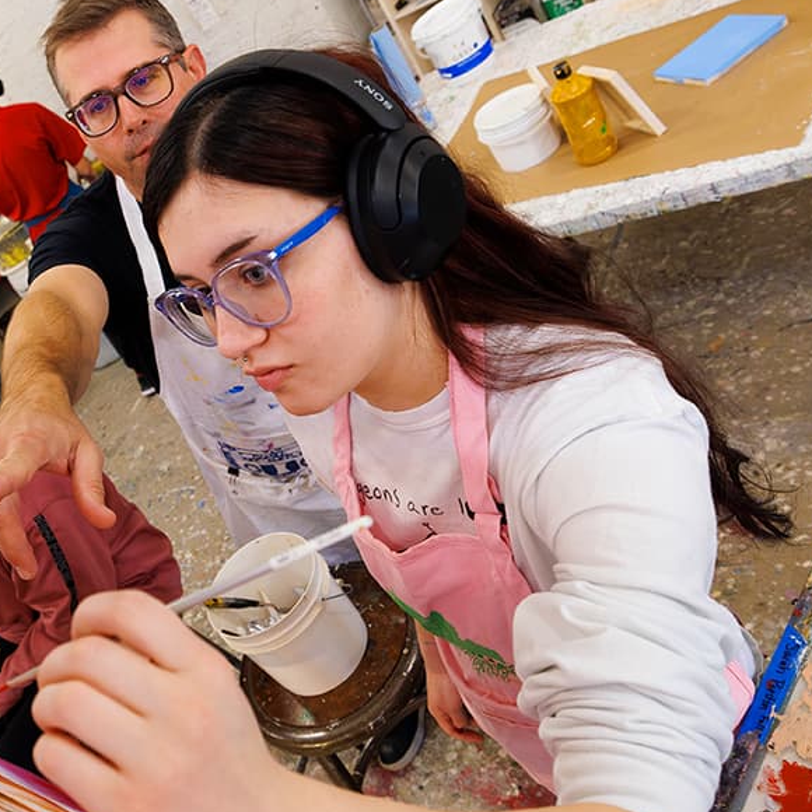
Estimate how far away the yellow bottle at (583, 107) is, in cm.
251.2
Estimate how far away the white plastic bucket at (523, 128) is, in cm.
274.2
